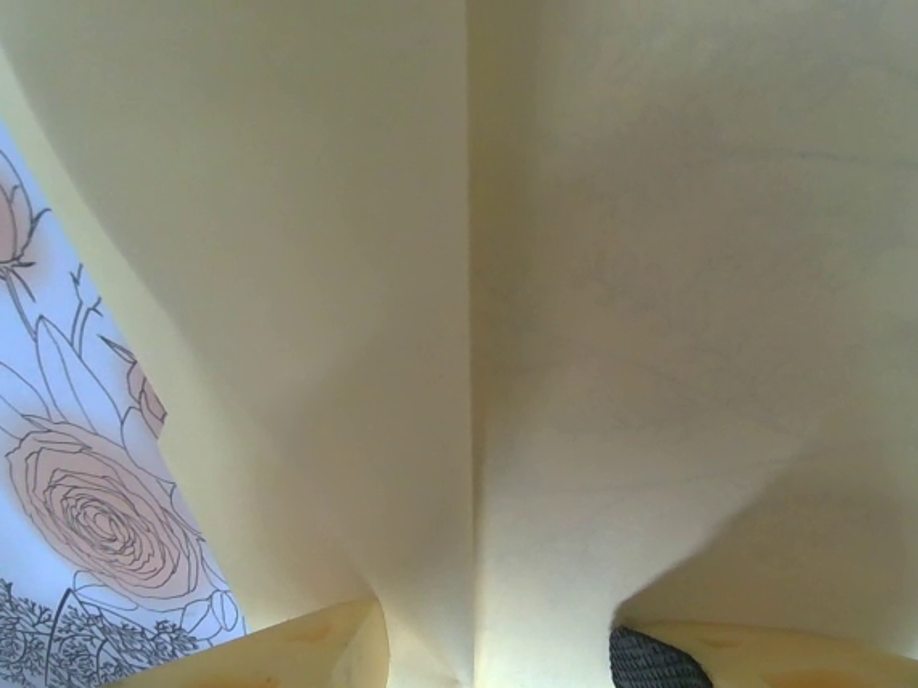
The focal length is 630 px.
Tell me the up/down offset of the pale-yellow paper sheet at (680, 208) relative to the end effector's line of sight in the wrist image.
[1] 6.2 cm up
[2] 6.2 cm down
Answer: [1]
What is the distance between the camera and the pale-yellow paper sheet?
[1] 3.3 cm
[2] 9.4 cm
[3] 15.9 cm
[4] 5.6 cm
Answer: [4]
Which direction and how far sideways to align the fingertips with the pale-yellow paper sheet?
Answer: 1.3 cm to the right
